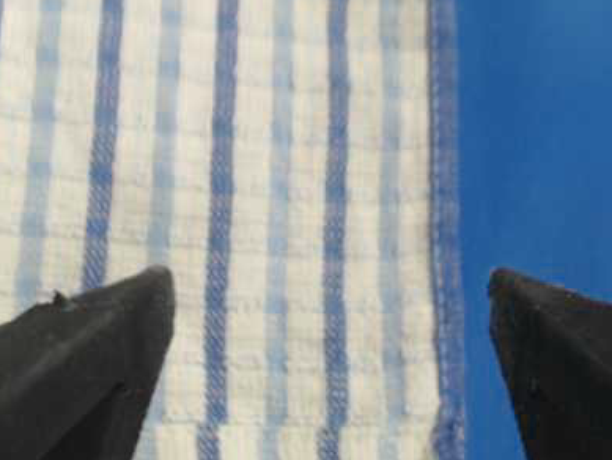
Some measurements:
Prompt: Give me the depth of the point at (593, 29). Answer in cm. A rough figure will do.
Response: Approximately 27 cm.

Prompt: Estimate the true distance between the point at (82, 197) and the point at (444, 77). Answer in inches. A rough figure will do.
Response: It comes to 4 in.

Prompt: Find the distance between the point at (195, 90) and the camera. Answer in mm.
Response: About 235 mm from the camera.

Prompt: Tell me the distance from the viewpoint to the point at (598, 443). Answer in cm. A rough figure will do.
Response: 11 cm or so.

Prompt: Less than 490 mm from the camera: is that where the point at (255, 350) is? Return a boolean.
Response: True

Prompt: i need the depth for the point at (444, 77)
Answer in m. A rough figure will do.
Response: Its depth is about 0.26 m.

